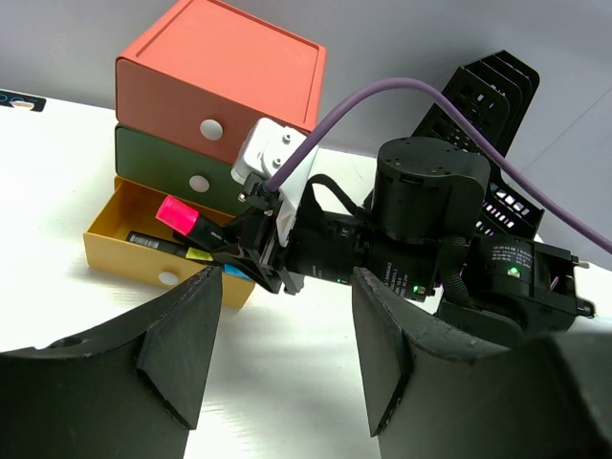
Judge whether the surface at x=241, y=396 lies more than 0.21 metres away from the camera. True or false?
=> True.
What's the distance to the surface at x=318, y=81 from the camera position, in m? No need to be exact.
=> Estimated at 0.42 metres.
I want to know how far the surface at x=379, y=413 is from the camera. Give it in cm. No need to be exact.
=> Roughly 10 centimetres from the viewpoint.
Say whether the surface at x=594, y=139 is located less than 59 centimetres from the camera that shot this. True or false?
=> False.
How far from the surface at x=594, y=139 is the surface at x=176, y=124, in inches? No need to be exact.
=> About 35 inches, straight-line.
